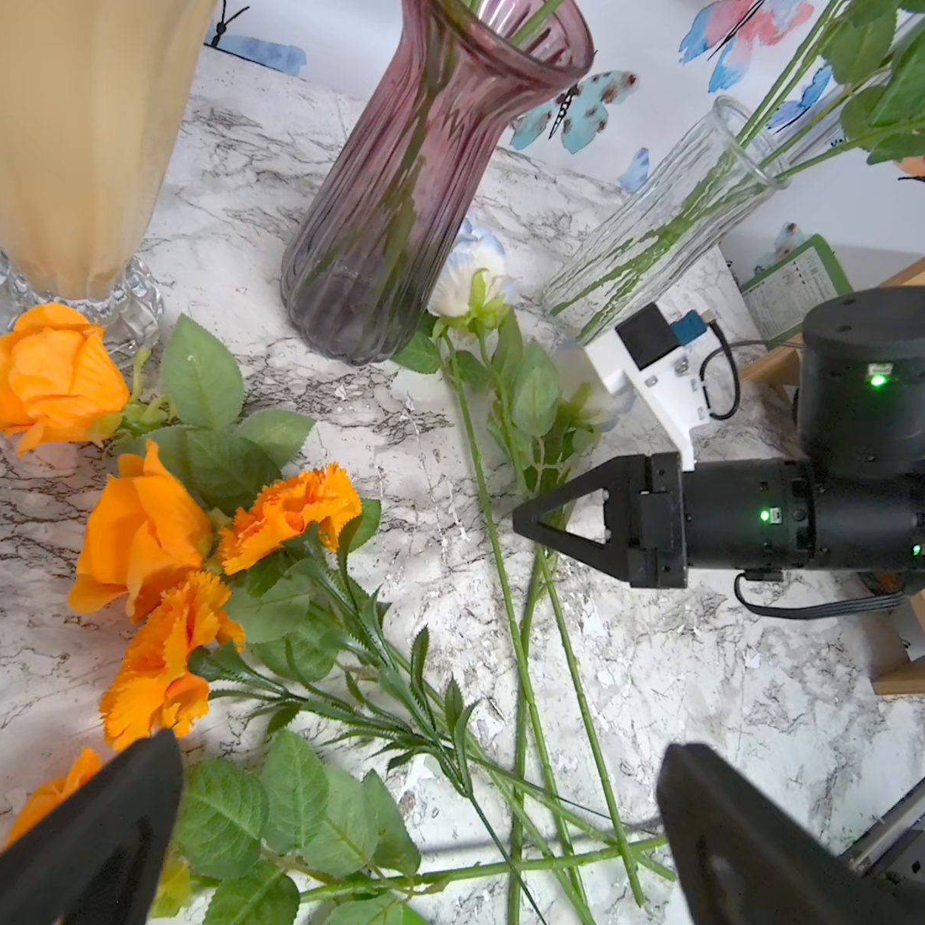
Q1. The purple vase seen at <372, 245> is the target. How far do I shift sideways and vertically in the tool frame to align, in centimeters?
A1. Left 2.6cm / up 6.2cm

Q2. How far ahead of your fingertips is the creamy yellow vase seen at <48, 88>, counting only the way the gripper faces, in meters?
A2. 0.131m

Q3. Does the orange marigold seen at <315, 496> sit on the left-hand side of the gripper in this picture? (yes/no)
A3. Yes

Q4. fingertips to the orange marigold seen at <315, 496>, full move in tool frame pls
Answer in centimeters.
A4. Left 4.7cm / down 2.9cm / forward 14.6cm

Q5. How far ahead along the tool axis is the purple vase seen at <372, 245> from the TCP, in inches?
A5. 10.2in

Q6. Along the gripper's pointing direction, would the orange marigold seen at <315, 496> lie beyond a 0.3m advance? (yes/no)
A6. No

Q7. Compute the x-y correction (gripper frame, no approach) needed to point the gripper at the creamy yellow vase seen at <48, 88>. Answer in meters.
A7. Left 0.114m / up 0.115m

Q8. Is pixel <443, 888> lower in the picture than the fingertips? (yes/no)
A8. Yes

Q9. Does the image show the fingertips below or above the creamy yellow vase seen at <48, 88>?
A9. Below

